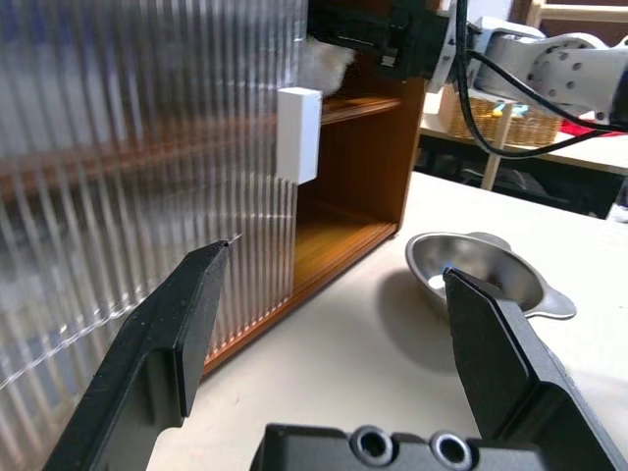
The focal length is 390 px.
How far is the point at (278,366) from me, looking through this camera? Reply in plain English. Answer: Measured from the camera, the point at (278,366) is 29.7cm away.
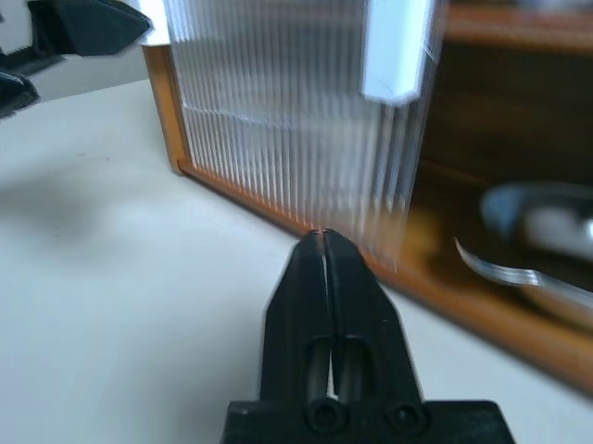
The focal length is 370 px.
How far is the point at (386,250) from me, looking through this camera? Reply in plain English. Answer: Measured from the camera, the point at (386,250) is 23.5cm away.
